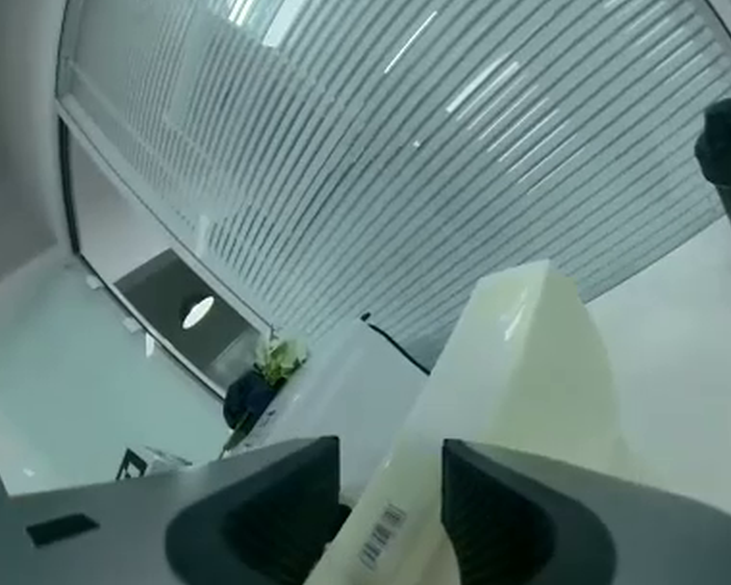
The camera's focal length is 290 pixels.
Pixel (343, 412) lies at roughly 38 cm from the camera.
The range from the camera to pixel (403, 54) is 36 cm.
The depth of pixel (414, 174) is 45 cm.
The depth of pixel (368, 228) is 54 cm.
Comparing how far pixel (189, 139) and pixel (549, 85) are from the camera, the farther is pixel (189, 139).
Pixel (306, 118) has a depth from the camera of 47 cm.
